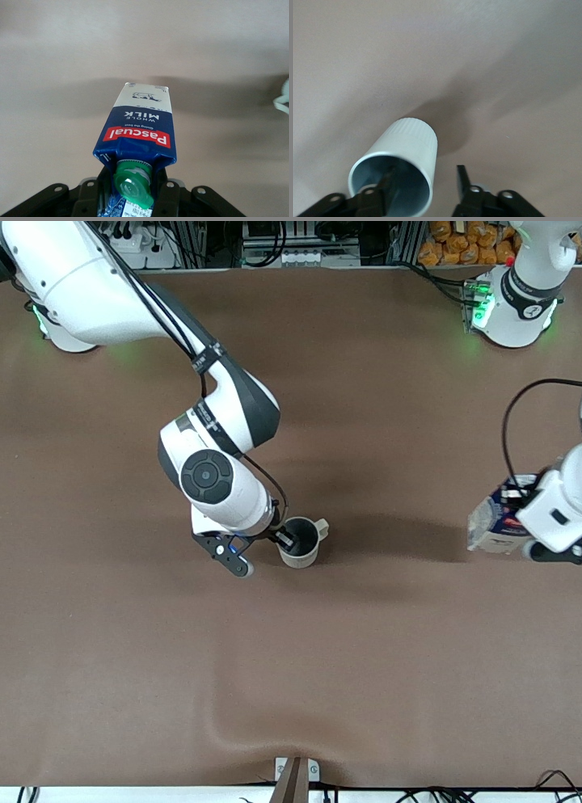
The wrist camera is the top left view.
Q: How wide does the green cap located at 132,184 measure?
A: 2.8cm.
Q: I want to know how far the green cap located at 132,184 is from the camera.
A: 12.9cm.
